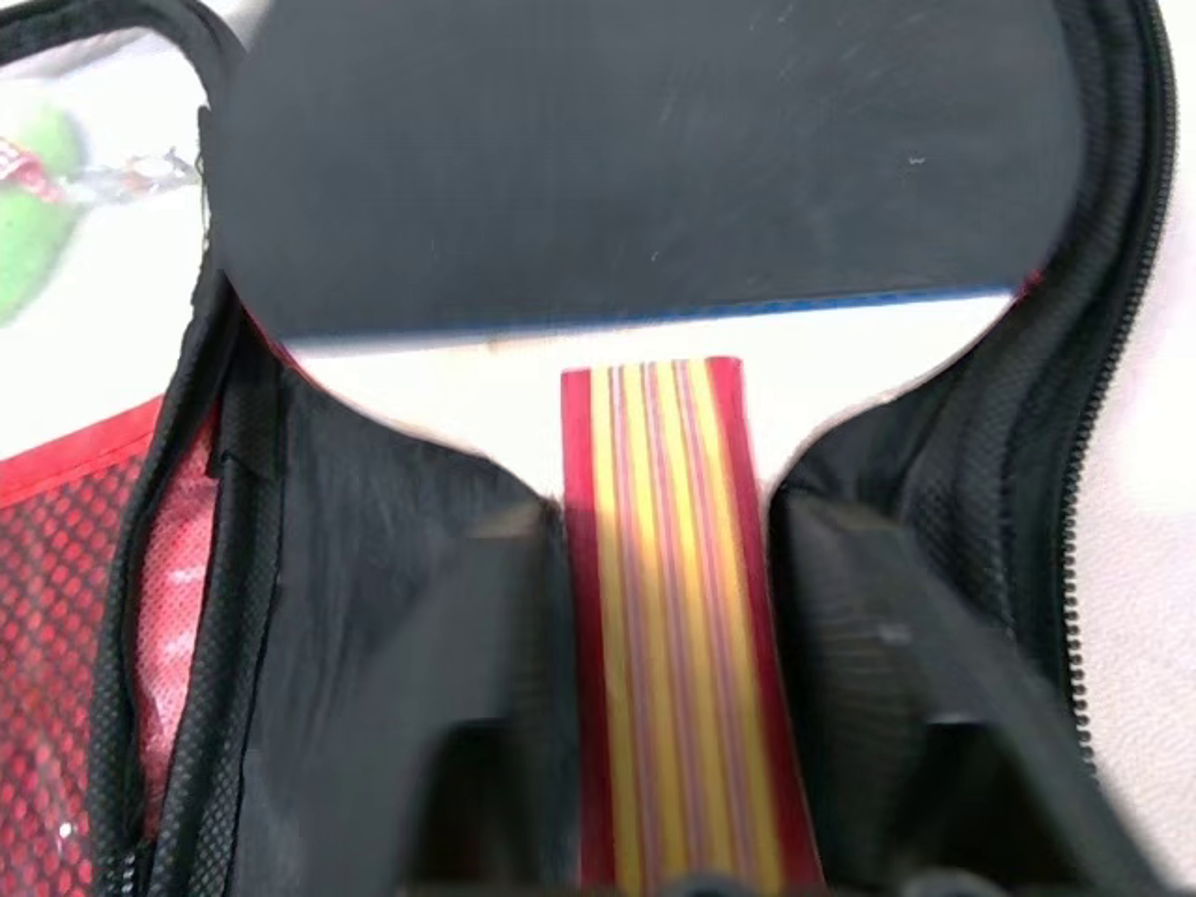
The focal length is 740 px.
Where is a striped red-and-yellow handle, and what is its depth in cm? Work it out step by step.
Position in the image: (664, 619)
Opposite edges: (577, 639), (771, 622)
Span in pixels = sqrt((771 - 577)**2 + (639 - 622)**2) = 195 px
Physical span ~ 2.2 cm
Distance from the camera = focal length * physical span / span in pixels = 740 * 2.2 / 195 = 8.3 cm
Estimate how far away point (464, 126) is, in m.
0.123
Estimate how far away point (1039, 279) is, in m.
0.114
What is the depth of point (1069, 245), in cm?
11.5
